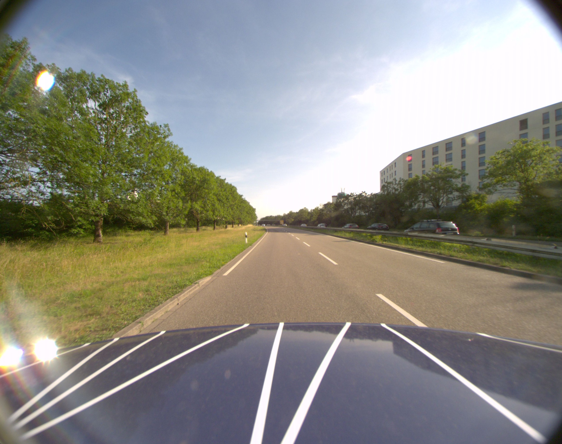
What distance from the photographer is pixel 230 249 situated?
13071 millimetres

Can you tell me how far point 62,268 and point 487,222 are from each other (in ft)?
112

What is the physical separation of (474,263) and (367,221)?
49.3m

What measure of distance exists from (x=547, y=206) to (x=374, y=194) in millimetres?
34316

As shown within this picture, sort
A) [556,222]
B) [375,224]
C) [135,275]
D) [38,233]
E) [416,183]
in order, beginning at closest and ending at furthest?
[135,275] < [556,222] < [38,233] < [416,183] < [375,224]

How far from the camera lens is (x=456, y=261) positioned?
23.7 feet

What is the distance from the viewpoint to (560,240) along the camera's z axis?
13713 millimetres

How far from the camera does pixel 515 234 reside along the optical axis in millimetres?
18265

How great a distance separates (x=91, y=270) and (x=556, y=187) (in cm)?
3265

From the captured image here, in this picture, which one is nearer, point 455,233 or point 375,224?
point 455,233

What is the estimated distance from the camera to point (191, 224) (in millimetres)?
58580

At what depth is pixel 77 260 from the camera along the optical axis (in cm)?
844

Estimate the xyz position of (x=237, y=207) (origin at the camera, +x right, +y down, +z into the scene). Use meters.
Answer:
(-10.99, -4.05, 48.26)

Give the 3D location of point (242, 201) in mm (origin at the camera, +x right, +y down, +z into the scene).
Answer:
(-11675, -6783, 58223)

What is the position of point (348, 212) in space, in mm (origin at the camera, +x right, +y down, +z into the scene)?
(20946, -3693, 61862)

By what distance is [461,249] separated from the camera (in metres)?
9.45

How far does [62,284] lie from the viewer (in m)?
6.03

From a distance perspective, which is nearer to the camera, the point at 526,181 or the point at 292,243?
the point at 292,243

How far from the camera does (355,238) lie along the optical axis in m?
17.9

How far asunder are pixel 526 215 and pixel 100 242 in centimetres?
3664

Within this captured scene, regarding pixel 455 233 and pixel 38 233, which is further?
pixel 38 233

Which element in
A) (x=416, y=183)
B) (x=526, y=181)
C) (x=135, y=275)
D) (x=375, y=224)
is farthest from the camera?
(x=375, y=224)

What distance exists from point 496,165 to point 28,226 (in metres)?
45.5
